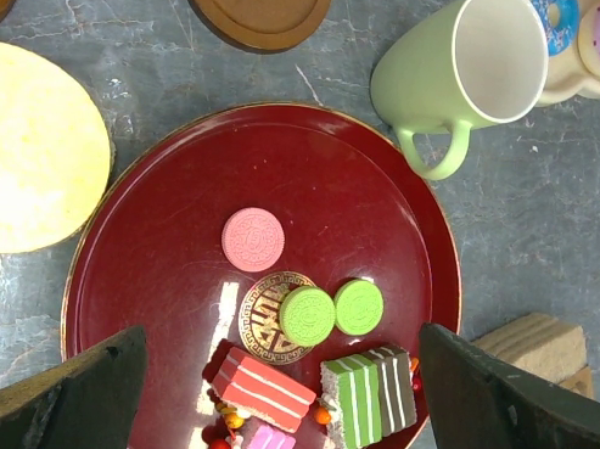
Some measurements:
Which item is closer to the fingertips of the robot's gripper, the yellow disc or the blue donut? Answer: the yellow disc
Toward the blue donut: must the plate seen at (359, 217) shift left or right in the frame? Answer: right
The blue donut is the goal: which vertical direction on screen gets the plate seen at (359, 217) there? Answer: up
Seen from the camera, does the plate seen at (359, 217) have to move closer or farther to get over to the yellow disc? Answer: closer
